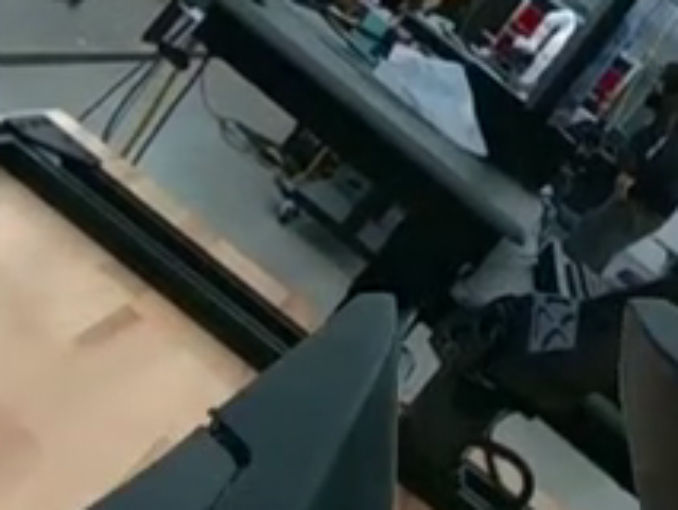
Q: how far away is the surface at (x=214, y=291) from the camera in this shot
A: Depth: 76.1 centimeters.
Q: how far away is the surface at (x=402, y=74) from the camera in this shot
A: Depth: 126.9 centimeters.
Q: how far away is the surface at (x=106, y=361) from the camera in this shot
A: Depth: 61.1 centimeters.
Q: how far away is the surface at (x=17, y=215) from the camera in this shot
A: Depth: 68.9 centimeters.
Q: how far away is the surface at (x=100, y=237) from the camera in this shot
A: Depth: 74.3 centimeters.
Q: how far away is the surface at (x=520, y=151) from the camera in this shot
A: Depth: 124.4 centimeters.
